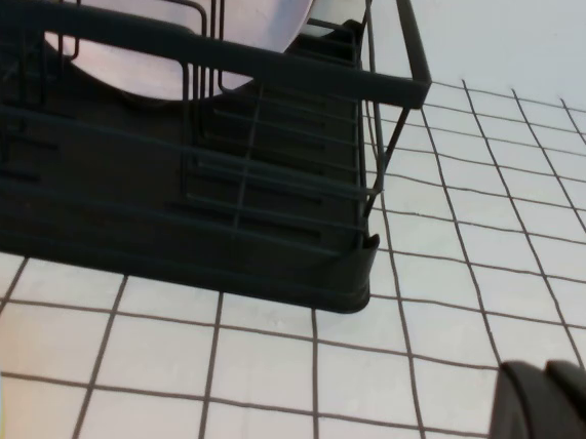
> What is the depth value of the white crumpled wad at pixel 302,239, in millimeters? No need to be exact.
I can't tell, because I don't see any white crumpled wad.
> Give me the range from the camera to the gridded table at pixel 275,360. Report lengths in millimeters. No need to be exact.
282 millimetres
